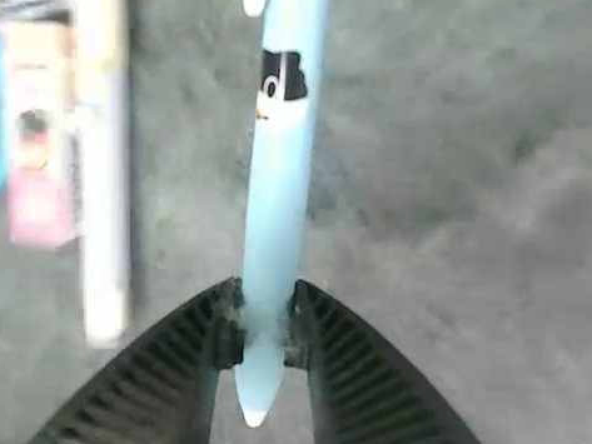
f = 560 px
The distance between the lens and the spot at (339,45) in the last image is 166mm.
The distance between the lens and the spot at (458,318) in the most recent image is 199mm.
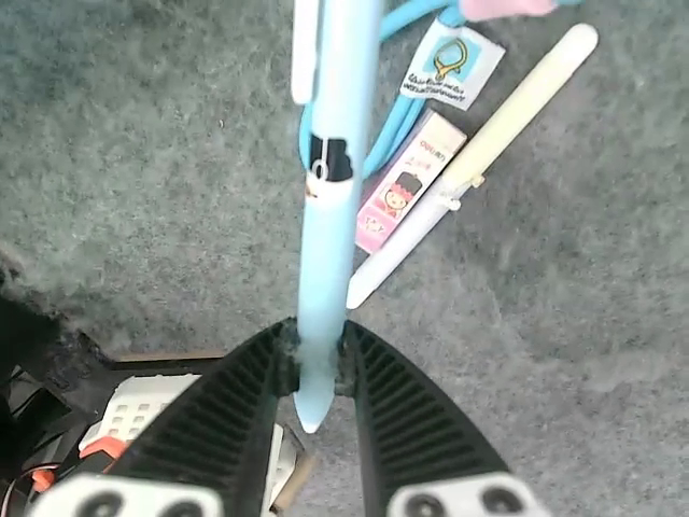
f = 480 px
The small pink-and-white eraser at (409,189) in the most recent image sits 187mm from the camera.
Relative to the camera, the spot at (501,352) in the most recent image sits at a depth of 237mm.
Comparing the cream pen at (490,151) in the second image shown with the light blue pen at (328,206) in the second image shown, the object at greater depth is the cream pen.
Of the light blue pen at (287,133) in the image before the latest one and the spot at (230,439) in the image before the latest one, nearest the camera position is the light blue pen at (287,133) in the image before the latest one.
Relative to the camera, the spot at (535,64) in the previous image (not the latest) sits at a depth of 168mm.
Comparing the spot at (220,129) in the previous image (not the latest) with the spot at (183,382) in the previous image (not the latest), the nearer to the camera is the spot at (183,382) in the previous image (not the latest).
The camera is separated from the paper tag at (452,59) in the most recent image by 173mm.
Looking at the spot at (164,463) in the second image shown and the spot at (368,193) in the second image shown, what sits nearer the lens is the spot at (164,463) in the second image shown.
